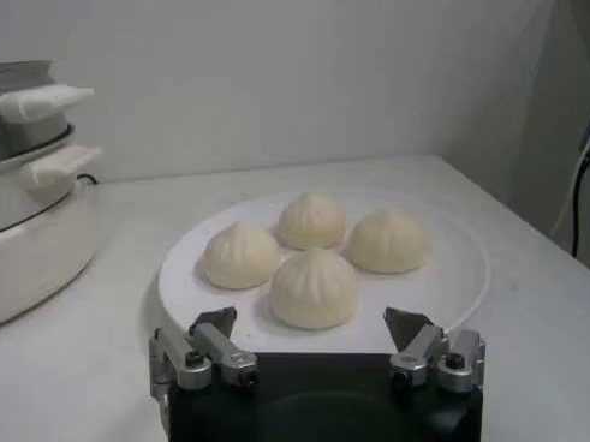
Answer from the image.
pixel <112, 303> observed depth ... 39.8cm
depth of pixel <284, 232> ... 43.5cm
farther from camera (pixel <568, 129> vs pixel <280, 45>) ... pixel <568, 129>
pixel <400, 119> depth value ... 71.9cm
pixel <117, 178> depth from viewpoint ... 71.5cm
